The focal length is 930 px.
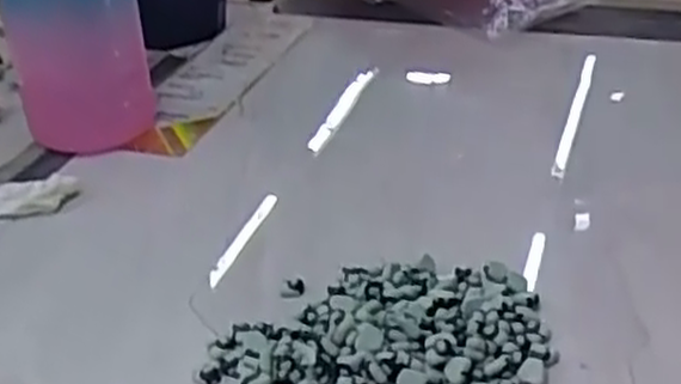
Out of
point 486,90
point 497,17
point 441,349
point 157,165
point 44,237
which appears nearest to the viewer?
point 441,349

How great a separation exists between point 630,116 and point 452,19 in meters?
0.205

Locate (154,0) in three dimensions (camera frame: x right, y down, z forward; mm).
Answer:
(-145, -150, 736)

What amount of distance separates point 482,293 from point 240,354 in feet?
0.369

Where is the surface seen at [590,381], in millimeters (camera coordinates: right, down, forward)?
(105, 79, 386)

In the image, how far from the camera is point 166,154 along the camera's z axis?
0.590 metres

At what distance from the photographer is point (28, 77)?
58.0 cm

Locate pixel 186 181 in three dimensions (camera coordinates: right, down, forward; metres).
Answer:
(-0.091, -0.006, 0.559)

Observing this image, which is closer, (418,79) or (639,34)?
(418,79)

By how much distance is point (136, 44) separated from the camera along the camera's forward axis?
58.4 cm

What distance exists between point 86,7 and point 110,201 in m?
0.114

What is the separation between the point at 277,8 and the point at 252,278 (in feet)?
1.295

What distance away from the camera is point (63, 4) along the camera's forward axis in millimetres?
549

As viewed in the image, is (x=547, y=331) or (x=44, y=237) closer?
(x=547, y=331)

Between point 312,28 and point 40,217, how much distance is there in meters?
0.321

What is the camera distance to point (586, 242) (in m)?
0.465

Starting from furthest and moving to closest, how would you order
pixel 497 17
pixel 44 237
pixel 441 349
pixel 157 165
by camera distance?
1. pixel 497 17
2. pixel 157 165
3. pixel 44 237
4. pixel 441 349

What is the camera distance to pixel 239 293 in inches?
17.92

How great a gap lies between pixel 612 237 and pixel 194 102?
0.315 metres

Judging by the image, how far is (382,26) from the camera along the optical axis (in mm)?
767

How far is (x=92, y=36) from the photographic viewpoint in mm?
559

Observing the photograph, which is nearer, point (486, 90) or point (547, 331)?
point (547, 331)

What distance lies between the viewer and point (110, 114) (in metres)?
0.585
